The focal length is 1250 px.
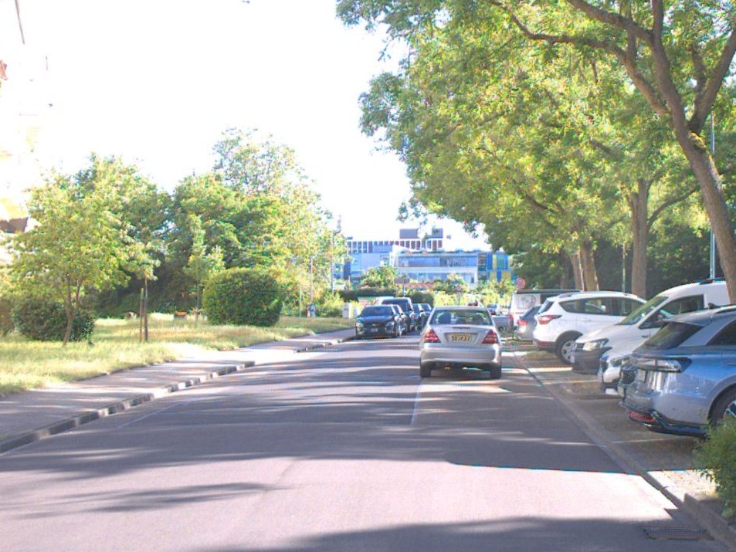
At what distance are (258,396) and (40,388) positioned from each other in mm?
3828

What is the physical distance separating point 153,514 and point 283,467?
2754mm

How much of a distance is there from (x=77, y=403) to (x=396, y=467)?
31.9 feet

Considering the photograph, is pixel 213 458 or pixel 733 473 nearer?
pixel 733 473

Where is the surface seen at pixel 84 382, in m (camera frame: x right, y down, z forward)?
(-5.58, 2.00, 24.89)

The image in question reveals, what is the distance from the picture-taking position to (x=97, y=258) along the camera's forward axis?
1419 inches

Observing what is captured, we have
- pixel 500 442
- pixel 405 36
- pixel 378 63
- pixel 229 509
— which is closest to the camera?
pixel 229 509

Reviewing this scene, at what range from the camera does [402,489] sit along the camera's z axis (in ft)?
36.0

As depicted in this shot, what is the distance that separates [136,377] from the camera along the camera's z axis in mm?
27760

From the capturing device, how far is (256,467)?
41.0 feet

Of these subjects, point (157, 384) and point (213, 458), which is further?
point (157, 384)

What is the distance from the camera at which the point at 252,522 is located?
9.19 metres

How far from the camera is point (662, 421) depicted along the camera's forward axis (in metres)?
13.1

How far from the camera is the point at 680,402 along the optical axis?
12958mm

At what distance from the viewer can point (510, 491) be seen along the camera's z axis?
35.6 ft

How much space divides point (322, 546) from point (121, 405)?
41.5ft

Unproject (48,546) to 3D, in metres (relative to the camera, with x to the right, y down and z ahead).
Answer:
(-2.14, 1.73, 8.46)

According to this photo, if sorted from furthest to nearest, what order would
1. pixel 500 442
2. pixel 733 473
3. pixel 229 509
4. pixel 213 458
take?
pixel 500 442
pixel 213 458
pixel 229 509
pixel 733 473

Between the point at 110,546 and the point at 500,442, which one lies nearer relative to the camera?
the point at 110,546

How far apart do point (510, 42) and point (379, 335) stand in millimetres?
30987

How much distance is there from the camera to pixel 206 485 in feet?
36.2

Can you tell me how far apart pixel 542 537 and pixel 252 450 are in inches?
232

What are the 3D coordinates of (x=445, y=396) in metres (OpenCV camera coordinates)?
(1.38, 2.04, 22.04)
